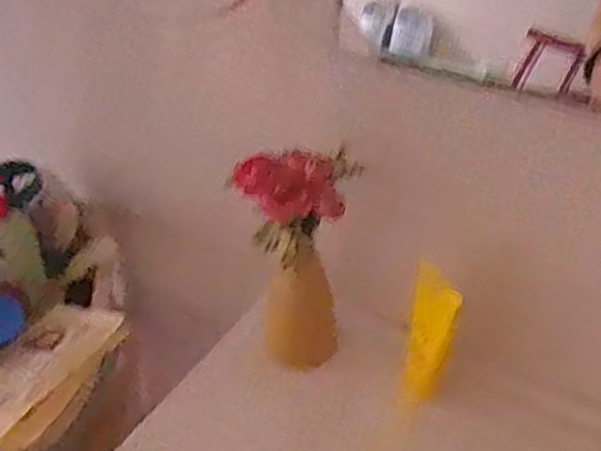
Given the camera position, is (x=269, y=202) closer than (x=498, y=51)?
Yes

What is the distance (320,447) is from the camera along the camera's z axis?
0.64 metres

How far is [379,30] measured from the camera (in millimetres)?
2044

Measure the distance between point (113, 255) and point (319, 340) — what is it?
27.5 centimetres

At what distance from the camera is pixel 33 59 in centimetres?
96.9

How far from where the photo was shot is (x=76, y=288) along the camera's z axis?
76.2cm

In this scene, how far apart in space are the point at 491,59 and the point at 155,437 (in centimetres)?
165.7

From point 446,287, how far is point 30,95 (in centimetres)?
68.9

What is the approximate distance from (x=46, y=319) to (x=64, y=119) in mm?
406

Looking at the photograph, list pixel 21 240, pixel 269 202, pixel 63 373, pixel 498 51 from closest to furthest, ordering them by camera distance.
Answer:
pixel 269 202, pixel 63 373, pixel 21 240, pixel 498 51

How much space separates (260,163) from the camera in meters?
0.58

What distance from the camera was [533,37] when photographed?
1.82 m

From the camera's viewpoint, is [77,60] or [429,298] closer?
[429,298]

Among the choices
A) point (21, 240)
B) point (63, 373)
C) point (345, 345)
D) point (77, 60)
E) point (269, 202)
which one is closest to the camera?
point (269, 202)

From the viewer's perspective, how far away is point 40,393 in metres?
0.61

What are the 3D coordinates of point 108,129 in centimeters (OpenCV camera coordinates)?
(-28.3, -14.1, 102.5)

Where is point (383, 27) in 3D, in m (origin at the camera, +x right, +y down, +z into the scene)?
(0.244, -0.579, 2.046)

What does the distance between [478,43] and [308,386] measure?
1665 millimetres

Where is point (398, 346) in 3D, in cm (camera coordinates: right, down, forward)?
(9.6, 11.9, 68.0)

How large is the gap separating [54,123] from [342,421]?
622 millimetres

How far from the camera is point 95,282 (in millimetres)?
774

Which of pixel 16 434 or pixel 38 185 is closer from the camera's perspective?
pixel 16 434

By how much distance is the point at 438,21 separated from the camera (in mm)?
2058
